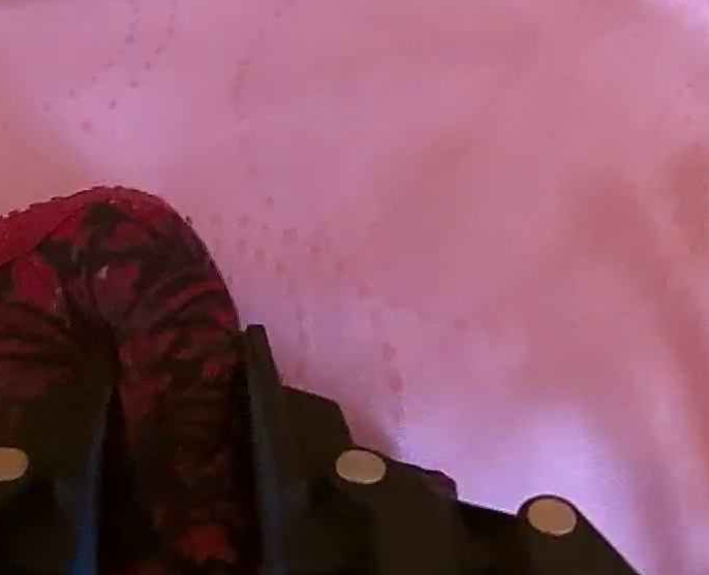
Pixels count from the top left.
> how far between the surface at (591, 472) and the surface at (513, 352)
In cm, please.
3.8 centimeters
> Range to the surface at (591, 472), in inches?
6.0 inches
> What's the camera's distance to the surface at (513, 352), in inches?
6.3 inches
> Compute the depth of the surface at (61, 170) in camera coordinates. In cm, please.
15.8 centimeters
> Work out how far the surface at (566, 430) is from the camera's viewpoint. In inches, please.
6.1 inches
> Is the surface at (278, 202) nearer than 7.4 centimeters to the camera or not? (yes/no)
no
